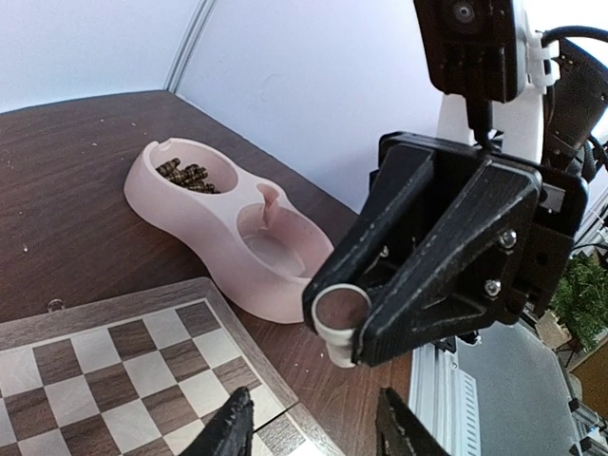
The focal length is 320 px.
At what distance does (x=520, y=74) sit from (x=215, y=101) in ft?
2.47

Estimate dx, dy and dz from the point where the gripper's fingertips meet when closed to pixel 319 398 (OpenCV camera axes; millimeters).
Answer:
(6, 100, 185)

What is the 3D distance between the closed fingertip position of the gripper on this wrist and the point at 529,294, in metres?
0.10

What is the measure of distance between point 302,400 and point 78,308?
0.679ft

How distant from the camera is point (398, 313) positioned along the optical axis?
0.245ft

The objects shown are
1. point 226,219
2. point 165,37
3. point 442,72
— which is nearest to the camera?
point 442,72

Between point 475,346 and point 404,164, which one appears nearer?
point 404,164

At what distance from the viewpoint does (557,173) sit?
9.8cm

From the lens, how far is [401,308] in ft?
0.25

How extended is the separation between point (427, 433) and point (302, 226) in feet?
1.16

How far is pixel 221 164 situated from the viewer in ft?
1.41

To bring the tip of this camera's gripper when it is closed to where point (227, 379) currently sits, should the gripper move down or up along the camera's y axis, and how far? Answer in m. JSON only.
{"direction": "down", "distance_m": 0.055}

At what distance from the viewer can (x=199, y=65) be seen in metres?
0.68

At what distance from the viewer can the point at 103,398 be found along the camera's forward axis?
0.523ft

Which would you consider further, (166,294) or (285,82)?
(285,82)

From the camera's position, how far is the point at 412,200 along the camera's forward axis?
110mm

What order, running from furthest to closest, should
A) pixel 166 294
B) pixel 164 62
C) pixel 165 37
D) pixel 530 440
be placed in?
pixel 164 62, pixel 165 37, pixel 530 440, pixel 166 294

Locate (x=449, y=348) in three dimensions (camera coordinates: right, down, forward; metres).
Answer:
(0.209, 0.167, 0.435)

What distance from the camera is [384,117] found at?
0.62 m

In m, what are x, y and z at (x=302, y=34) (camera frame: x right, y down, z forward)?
(-0.020, -0.435, 0.592)

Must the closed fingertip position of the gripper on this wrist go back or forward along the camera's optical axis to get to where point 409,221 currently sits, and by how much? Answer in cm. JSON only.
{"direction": "forward", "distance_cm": 2.9}

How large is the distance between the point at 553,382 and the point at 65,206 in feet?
3.12

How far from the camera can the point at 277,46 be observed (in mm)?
616

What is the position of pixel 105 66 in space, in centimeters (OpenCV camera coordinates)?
(-40.9, -34.0, 48.3)

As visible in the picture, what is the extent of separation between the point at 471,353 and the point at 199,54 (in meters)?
0.87

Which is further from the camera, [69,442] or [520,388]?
[520,388]

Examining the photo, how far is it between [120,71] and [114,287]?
531 mm
